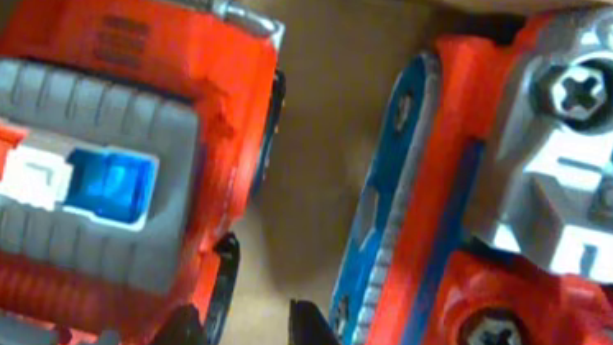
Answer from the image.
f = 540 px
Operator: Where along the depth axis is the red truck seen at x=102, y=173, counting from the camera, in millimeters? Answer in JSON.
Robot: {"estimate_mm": 94}
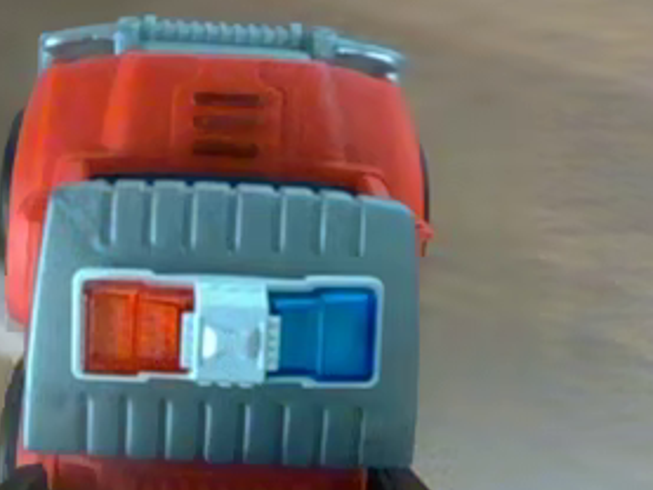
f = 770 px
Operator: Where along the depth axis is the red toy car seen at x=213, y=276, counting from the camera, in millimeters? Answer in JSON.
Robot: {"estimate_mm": 82}
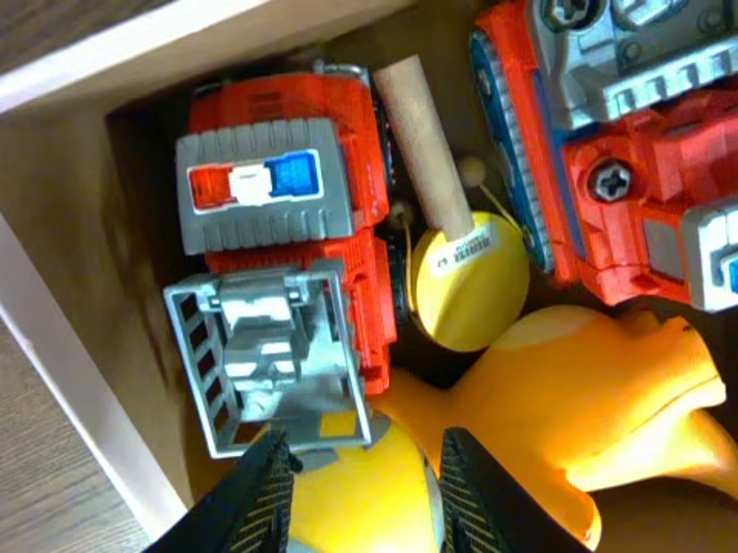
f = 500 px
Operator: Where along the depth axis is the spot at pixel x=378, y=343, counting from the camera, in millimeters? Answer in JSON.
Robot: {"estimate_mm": 130}
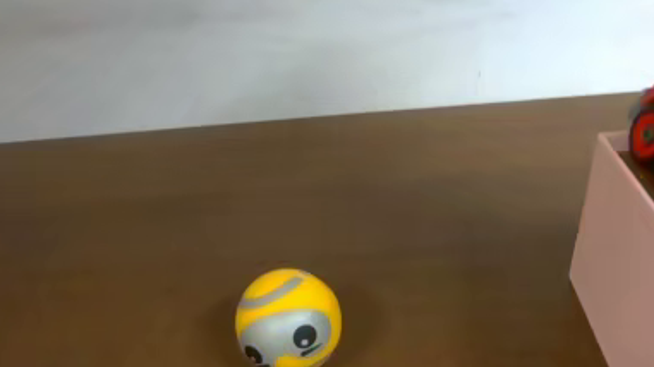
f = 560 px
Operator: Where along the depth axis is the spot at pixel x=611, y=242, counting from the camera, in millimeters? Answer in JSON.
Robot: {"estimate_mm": 292}
